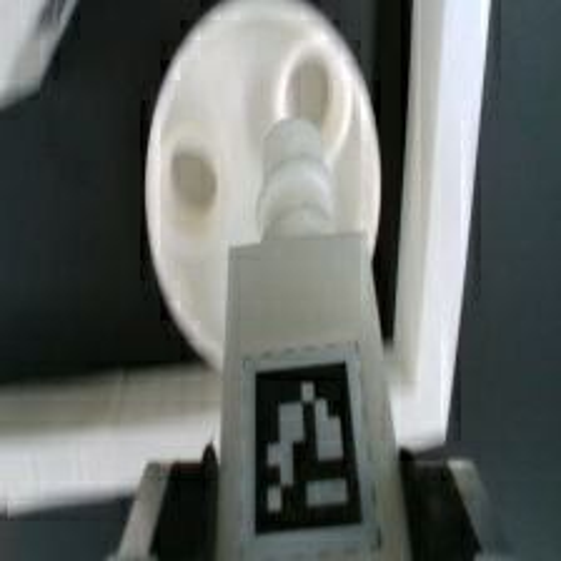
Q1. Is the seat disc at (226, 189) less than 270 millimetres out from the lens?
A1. yes

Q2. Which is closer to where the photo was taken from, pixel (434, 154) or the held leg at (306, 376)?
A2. the held leg at (306, 376)

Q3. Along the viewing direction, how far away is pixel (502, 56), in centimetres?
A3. 19.8 centimetres

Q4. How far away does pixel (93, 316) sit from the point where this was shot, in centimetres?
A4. 20.3 centimetres

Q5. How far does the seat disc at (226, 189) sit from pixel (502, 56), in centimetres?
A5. 14.2 centimetres

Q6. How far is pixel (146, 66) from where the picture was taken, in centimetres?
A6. 18.0 centimetres

